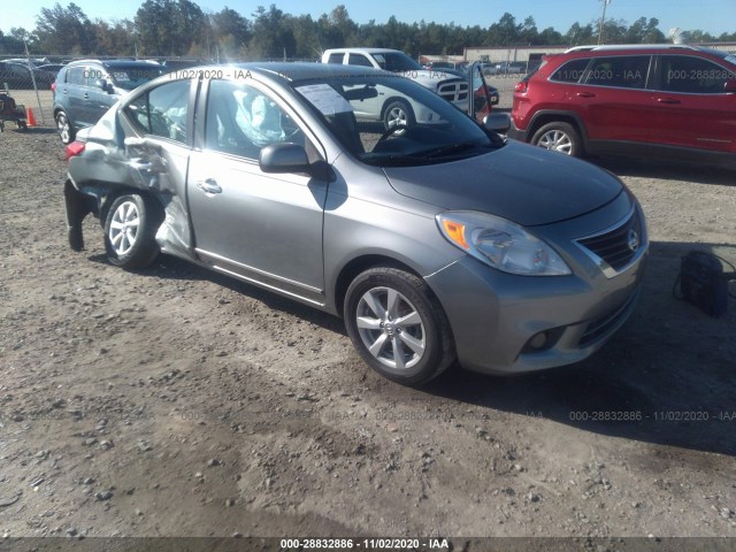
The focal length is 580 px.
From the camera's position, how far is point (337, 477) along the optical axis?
8.73 ft

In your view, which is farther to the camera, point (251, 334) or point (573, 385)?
point (251, 334)

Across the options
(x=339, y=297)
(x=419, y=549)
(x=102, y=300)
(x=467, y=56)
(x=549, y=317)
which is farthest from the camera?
(x=467, y=56)

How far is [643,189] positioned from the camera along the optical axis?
754 cm

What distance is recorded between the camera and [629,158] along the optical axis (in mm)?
8133

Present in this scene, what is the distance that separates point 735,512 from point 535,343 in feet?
3.52

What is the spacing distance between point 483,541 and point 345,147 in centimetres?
226

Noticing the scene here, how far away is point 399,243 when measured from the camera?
3047 mm

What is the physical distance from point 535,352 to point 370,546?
1.26 meters

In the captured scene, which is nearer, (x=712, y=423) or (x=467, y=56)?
(x=712, y=423)

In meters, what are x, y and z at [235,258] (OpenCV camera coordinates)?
(-0.93, -0.12, 4.04)

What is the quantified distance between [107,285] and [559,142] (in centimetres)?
662

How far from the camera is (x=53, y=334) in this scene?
4.03 m

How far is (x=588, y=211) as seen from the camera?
10.4ft

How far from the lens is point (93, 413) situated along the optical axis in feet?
10.4

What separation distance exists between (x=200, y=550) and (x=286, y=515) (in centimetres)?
37

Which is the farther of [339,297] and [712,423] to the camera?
[339,297]

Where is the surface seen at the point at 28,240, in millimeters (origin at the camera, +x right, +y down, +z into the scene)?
(-3490, -360, 5926)

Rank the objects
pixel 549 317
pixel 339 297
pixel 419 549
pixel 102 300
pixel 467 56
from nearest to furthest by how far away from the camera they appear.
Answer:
1. pixel 419 549
2. pixel 549 317
3. pixel 339 297
4. pixel 102 300
5. pixel 467 56

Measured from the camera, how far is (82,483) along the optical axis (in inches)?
104

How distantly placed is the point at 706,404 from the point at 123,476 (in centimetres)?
302

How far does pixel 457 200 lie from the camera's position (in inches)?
120

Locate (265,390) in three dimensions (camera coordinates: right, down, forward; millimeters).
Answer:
(-599, 666, 3359)
